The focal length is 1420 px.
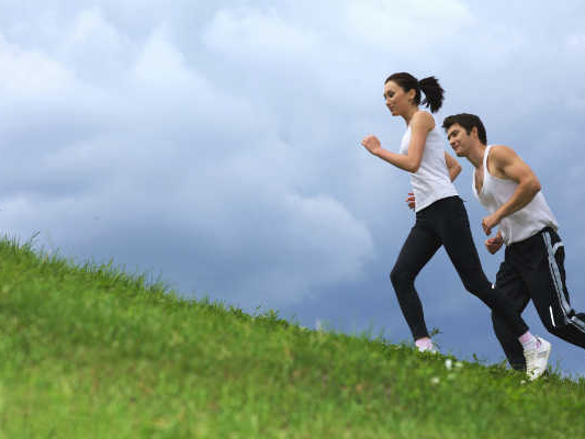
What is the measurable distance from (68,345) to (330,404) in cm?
218

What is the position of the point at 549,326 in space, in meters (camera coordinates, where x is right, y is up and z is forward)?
(2.89, -1.20, 15.97)

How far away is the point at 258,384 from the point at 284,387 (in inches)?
8.9

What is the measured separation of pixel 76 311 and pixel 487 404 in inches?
138

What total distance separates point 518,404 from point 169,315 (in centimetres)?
327

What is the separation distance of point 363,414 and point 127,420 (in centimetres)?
210

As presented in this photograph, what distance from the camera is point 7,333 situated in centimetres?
1119

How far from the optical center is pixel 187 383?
10139mm

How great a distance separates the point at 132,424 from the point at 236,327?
421 cm

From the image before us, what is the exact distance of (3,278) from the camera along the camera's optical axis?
13.5 m

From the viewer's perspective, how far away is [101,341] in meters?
11.1

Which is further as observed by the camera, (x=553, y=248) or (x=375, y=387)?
(x=553, y=248)

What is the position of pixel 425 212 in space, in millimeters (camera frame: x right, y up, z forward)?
(1460, 78, 15612)

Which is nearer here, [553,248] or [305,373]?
[305,373]

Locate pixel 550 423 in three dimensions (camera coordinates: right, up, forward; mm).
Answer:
(2165, -1709, 11926)

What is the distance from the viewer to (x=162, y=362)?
422 inches

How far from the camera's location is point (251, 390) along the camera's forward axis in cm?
1023

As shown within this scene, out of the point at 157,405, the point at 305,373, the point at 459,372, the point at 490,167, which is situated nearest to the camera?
the point at 157,405

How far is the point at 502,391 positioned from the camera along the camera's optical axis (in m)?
12.8

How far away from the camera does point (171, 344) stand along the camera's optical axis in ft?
36.6

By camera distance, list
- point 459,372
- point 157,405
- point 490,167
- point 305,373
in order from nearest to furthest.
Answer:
point 157,405 < point 305,373 < point 459,372 < point 490,167

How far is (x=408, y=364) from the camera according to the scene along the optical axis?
1288 centimetres
